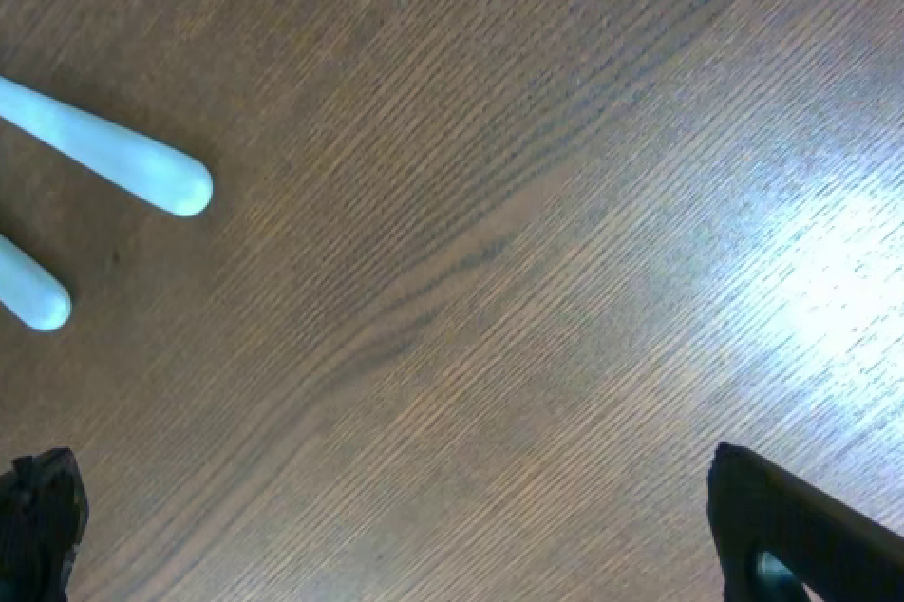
Input: Gripper needs to go left or right to reach the fork located at <27, 109>?
A. left
B. right
Output: A
Input: Based on the wrist camera, what up or down move of the end effector aligns it with the fork located at <27, 109>?
A. down by 2.8 cm
B. up by 2.8 cm
Output: B
Input: Approach-axis distance from fingertips to the fork located at <27, 109>, please.
A. 68.9 cm
B. 32.4 cm
C. 7.2 cm
D. 15.3 cm
Output: D
